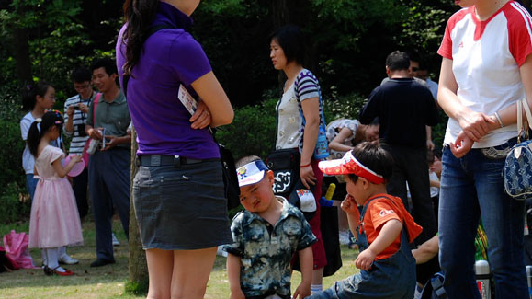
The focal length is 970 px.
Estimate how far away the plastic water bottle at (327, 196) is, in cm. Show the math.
Edge pixels: (331, 182), (327, 207)
Real size ≈ 18.9 cm
Size in pixels = √((331 - 327)² + (207 - 182)²) = 25 px
Depth = focal length × real size / size in pixels = 970 × 18.9 / 25 = 733.3 cm
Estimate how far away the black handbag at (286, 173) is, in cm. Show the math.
Edge pixels: (284, 148), (284, 198)
Real size ≈ 35.9 cm
Size in pixels = 198 - 148 = 50 px
Depth = focal length × real size / size in pixels = 970 × 35.9 / 50 = 696.5 cm
